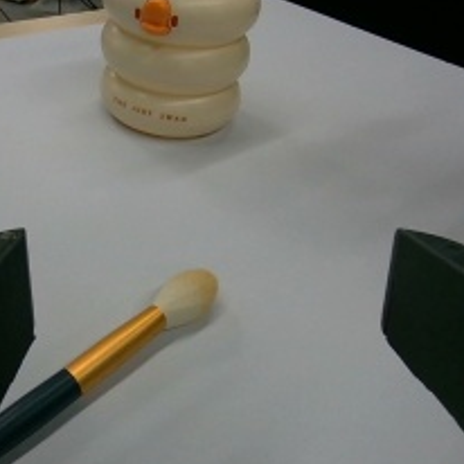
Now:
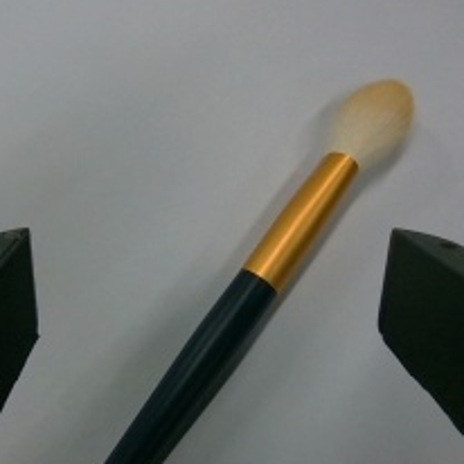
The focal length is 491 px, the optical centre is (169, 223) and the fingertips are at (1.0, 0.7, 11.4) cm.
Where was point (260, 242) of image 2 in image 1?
[83, 353]
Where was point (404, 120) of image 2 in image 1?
[208, 294]
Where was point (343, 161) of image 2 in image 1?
[155, 311]
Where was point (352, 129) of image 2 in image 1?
[166, 293]
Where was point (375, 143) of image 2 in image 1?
[180, 303]
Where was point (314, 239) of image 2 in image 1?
[124, 364]
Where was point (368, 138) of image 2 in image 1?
[175, 299]
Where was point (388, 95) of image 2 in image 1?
[197, 276]
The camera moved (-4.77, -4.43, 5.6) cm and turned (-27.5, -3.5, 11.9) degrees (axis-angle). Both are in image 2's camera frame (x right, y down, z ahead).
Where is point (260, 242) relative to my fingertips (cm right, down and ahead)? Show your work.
Same point in image 1: (83, 353)
Lens distortion: small
Without the rotation = (83, 353) rotated by (27.5, 3.5, -11.9) degrees = (119, 126)
Shift in x = 119 − 260 = -141 px
Pixels from centre = 119 − 169 = -50 px
Depth = (focal length × move right − pixels from centre × move ahead) ÷ shift = (491 × (-4.77) − (-50) × 5.6) ÷ (-141) = (-2342.07 − (-280)) ÷ (-141) = -2062.07 ÷ (-141) = 14.6 cm
Right of the camera = (x − centre x) × depth ÷ focal length = (260 − 169) × 14.6 ÷ 491 = 2.7 cm
Down from the camera = (y − centre y) × depth ÷ focal length = (242 − 223) × 14.6 ÷ 491 = 0.6 cm
From the fingertips = (right, down, depth) − fingertips = (2.7, 0.6, 14.6) − (1.0, 0.7, 11.4) = (1.7, -0.1, 3.2) cm
Would the fingertips close on that exact spot? no
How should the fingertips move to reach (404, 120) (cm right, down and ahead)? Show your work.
Same point in image 1: (208, 294)
Lens distortion: small
Without the rotation = (208, 294) rotated by (27.5, 3.5, -11.9) degrees = (230, 39)
Shift in x = 230 − 404 = -174 px
Pixels from centre = 230 − 169 = 61 px
Depth = (focal length × move right − pixels from centre × move ahead) ÷ shift = (491 × (-4.77) − 61 × 5.6) ÷ (-174) = (-2342.07 − 341.6) ÷ (-174) = -2683.67 ÷ (-174) = 15.4 cm
Right of the camera = (x − centre x) × depth ÷ focal length = (404 − 169) × 15.4 ÷ 491 = 7.4 cm
Down from the camera = (y − centre y) × depth ÷ focal length = (120 − 223) × 15.4 ÷ 491 = -3.2 cm
From the fingertips = (right, down, depth) − fingertips = (7.4, -3.2, 15.4) − (1.0, 0.7, 11.4) = (6.4, -3.9, 4.0) cm
Would the fingertips close on that exact spot? no
